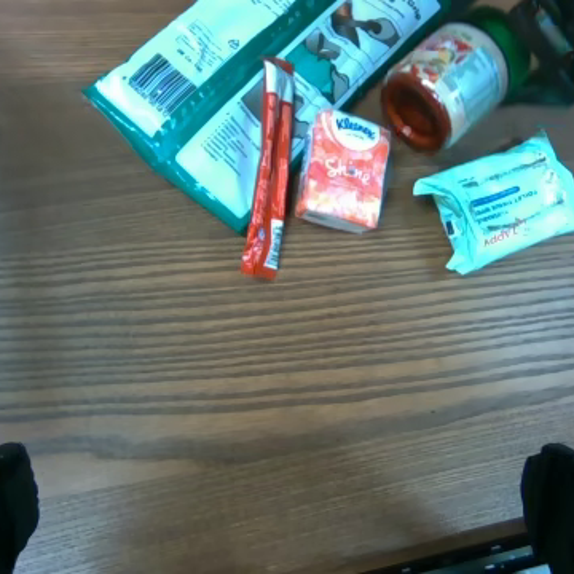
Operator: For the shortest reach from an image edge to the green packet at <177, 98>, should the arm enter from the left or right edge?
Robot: left
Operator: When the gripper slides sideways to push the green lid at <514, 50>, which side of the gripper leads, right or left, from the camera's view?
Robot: right
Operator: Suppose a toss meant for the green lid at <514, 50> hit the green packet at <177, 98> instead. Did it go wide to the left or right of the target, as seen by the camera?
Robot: left
